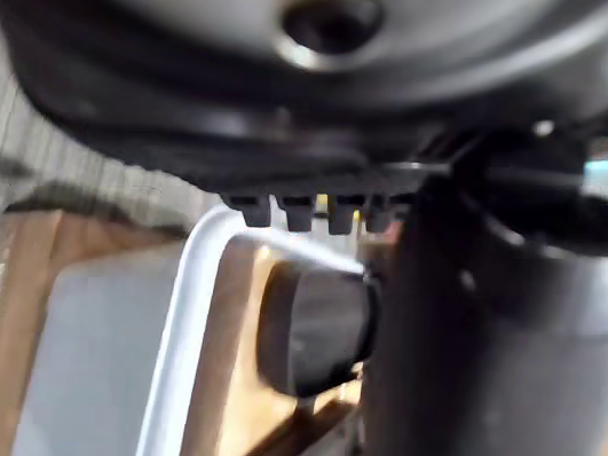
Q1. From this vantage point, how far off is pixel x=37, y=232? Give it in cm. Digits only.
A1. 53.9

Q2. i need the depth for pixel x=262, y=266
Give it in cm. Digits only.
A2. 36.2

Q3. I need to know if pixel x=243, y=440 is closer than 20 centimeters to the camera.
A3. No.

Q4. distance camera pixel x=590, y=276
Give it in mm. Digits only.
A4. 41

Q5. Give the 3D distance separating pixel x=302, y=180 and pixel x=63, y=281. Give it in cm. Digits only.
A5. 54.8

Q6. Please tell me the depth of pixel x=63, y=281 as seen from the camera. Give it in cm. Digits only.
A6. 49.5

